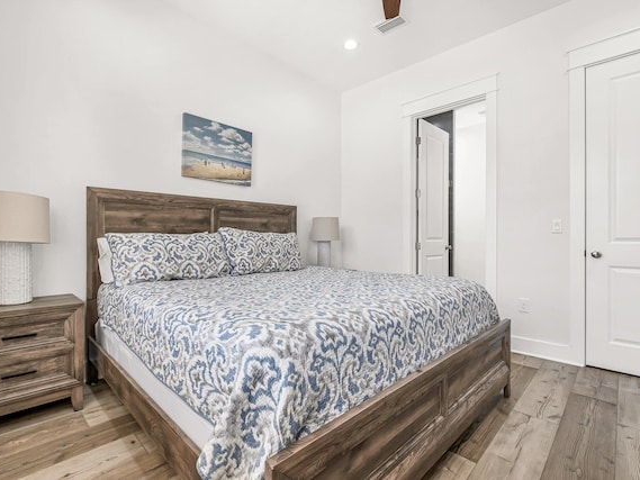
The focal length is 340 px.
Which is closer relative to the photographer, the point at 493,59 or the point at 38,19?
the point at 38,19

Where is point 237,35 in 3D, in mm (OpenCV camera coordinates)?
(-779, -1937, 3200)

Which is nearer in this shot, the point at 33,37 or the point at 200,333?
the point at 200,333

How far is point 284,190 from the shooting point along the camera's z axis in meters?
3.71

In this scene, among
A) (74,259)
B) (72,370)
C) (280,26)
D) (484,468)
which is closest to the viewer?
(484,468)

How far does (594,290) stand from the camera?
2689 millimetres

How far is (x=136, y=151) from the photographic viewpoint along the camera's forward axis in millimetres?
2587

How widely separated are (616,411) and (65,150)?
148 inches

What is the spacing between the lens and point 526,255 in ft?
9.83

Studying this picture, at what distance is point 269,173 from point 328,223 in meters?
0.84

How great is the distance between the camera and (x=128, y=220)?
2505 millimetres

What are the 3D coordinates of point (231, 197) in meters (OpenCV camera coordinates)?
(-0.85, -0.41, 3.21)

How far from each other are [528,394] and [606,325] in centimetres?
98

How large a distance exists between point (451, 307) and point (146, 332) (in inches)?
57.7

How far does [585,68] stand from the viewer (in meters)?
2.73

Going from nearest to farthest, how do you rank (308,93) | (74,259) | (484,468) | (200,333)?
(200,333), (484,468), (74,259), (308,93)

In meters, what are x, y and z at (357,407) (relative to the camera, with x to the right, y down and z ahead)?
(0.12, 0.55, 1.12)

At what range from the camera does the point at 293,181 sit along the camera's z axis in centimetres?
381

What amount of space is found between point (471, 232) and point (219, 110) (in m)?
4.10

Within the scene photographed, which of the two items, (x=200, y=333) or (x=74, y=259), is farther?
(x=74, y=259)

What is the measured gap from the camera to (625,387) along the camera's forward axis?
7.69 feet

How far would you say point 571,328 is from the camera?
2775mm

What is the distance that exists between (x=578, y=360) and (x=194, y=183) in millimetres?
3429
